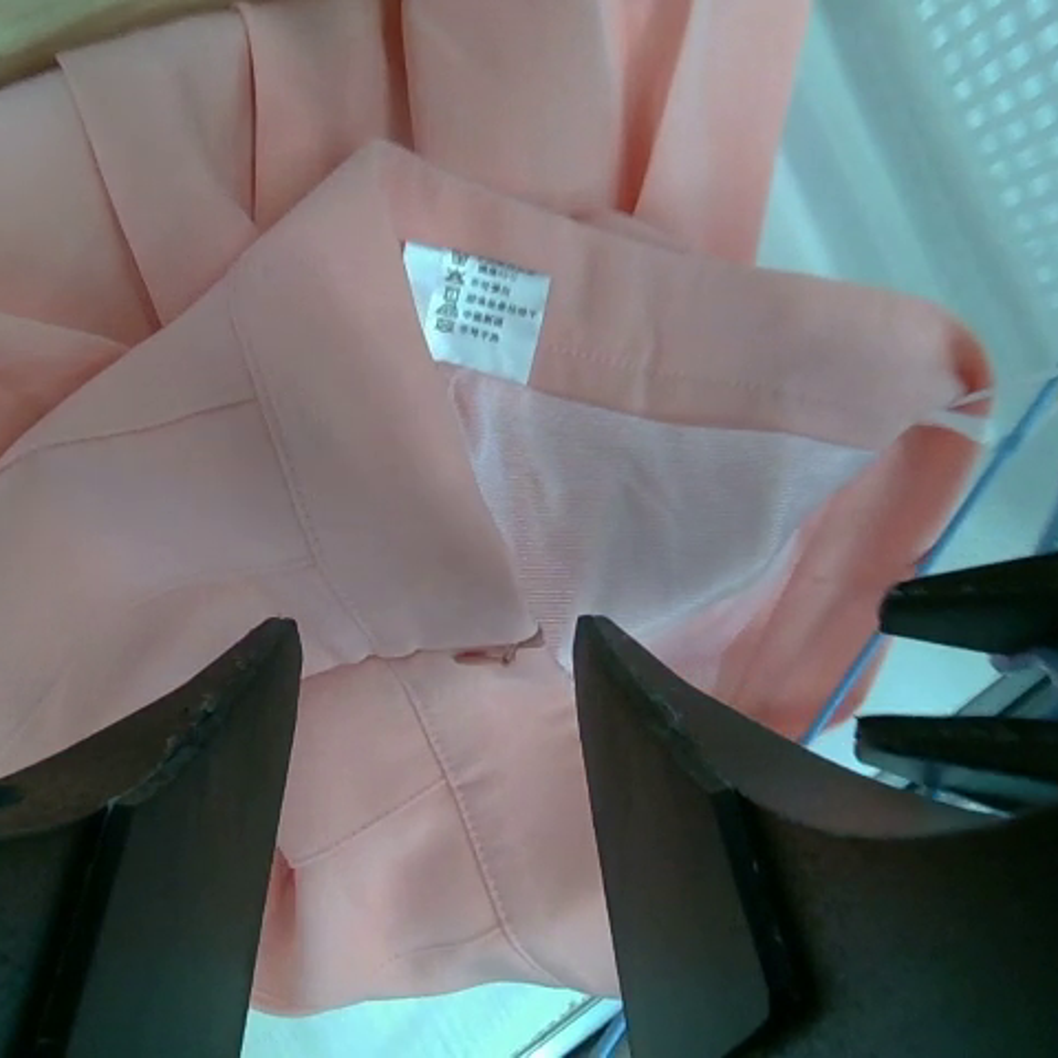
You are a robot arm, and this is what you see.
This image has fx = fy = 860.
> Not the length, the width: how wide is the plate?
I don't see the plate anywhere in the frame.
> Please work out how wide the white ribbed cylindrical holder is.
I can't spot any white ribbed cylindrical holder.
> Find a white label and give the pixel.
<479, 305>
